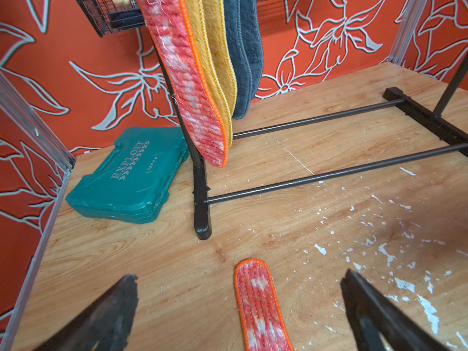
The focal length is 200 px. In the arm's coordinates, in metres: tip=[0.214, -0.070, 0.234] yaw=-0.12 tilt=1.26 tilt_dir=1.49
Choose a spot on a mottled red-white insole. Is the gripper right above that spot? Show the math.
Mottled red-white insole: pixel (267, 340)
Where the gripper would land: (255, 346)
Gap right in the image ≈ 0.017 m
Gap up in the image ≈ 0.005 m
Image right, in the arm's axes = (cos(yaw), sin(yaw)) = (cos(-0.12), sin(-0.12)) = (0.993, -0.120)
Image up, in the arm's axes = (-sin(yaw), cos(yaw)) = (0.120, 0.993)
Move = gap right · image right + gap up · image up = 0.017 · (0.993, -0.120) + 0.005 · (0.120, 0.993) = (0.017, 0.003) m
New position = tip + move = (0.214, -0.070) + (0.017, 0.003) = (0.231, -0.067) m
Length of the move = √(0.017² + 0.003²) = 0.017 m
Lined up (within 0.02 m)? 0.017 < 0.02, so yes
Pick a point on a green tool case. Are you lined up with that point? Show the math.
Green tool case: pixel (123, 192)
Where the gripper would land: (255, 346)
Gap right in the image ≈ -0.232 m
Gap up in the image ≈ 0.214 m
Image right, in the arm's axes = (cos(yaw), sin(yaw)) = (cos(-0.12), sin(-0.12)) = (0.993, -0.120)
Image up, in the arm's axes = (-sin(yaw), cos(yaw)) = (0.120, 0.993)
Move = gap right · image right + gap up · image up = -0.232 · (0.993, -0.120) + 0.214 · (0.120, 0.993) = (-0.205, 0.240) m
New position = tip + move = (0.214, -0.070) + (-0.205, 0.240) = (0.009, 0.170) m
Length of the move = √((-0.205)² + 0.240²) = 0.316 m
Lined up (within 0.02 m)? 0.316 ≥ 0.02, so no
